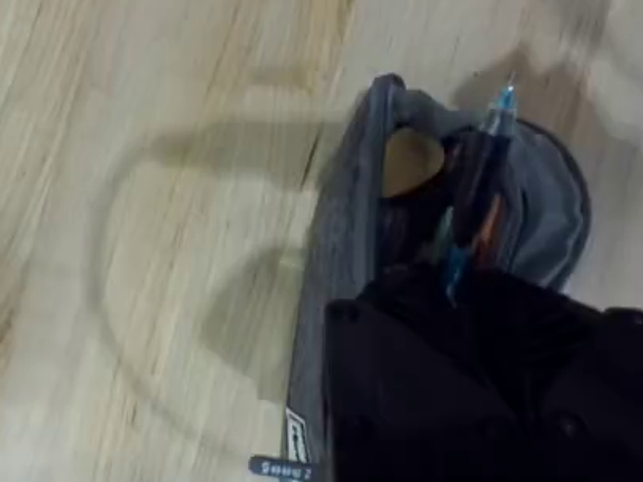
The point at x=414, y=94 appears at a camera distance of 279 mm.
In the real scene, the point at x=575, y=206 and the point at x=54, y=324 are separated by 276 mm, point to point.
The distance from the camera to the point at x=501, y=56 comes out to 318 mm.
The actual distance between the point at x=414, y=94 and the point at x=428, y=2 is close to 72 mm.
